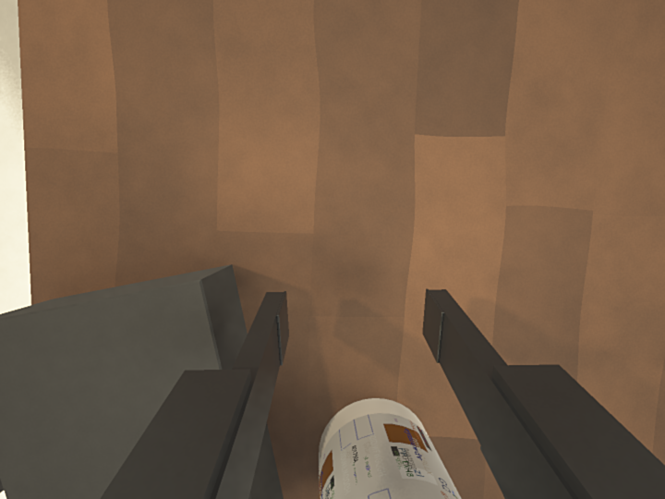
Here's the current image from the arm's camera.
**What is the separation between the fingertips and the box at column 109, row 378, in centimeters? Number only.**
10.5

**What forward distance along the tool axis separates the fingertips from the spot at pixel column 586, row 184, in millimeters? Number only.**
56

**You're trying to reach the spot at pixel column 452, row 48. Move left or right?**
right

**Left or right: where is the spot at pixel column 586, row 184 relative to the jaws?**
right

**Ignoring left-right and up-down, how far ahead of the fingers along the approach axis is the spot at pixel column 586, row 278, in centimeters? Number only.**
4.4

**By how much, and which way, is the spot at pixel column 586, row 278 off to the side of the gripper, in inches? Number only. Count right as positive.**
5.5

